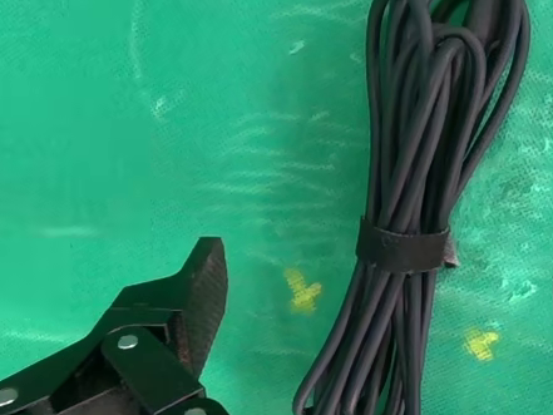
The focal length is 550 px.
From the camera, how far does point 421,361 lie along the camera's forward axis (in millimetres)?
163

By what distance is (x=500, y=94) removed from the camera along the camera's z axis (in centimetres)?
15.0

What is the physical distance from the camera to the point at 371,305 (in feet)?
0.504

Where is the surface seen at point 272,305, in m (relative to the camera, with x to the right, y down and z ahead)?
(-0.001, 0.034, 0.189)

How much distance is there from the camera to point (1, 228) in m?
0.205

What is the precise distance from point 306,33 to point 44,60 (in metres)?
0.086

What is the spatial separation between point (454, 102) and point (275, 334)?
0.325 feet

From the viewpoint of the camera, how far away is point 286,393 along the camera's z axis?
19.4 cm

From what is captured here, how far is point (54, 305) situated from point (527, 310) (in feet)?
0.540

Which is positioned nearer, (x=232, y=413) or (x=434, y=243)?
(x=434, y=243)

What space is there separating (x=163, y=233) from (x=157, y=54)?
58 millimetres

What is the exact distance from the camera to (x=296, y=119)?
17.5cm

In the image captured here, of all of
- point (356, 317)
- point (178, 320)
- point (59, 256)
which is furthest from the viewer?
point (59, 256)

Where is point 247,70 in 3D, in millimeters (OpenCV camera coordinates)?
(-8, -43, 176)

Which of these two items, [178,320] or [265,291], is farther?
[265,291]

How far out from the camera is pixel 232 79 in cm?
17.8

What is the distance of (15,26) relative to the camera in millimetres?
190

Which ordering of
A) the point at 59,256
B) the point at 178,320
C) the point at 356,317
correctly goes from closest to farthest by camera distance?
the point at 178,320 < the point at 356,317 < the point at 59,256

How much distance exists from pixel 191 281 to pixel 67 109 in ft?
0.292

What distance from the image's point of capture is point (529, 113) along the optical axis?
15.8 centimetres

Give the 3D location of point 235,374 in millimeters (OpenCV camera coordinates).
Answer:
(-14, 59, 197)

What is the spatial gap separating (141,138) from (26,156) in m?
0.041

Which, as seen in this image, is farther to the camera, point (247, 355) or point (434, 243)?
point (247, 355)
